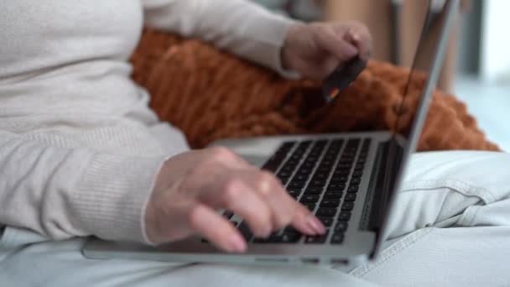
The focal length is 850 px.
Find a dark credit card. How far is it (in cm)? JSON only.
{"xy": [341, 78], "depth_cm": 133.1}
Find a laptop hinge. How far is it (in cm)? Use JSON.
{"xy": [381, 185], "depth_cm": 111.6}
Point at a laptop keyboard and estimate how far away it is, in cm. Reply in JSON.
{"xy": [317, 185], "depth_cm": 115.0}
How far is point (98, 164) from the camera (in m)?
1.04
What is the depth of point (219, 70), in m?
1.52
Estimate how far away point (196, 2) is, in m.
1.53
